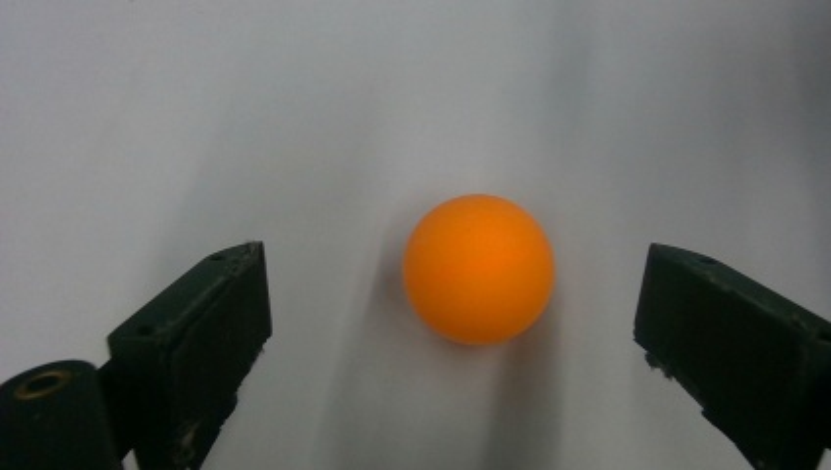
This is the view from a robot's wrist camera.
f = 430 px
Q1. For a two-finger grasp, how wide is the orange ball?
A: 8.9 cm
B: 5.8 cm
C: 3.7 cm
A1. C

